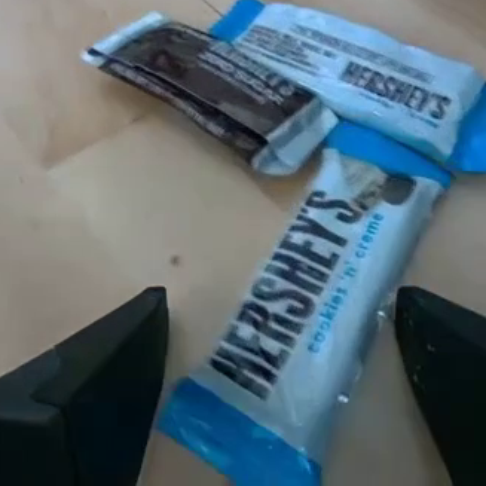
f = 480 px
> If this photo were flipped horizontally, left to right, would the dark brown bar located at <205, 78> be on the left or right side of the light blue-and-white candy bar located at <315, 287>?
right
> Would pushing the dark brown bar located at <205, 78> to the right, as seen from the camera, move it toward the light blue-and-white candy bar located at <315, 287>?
yes
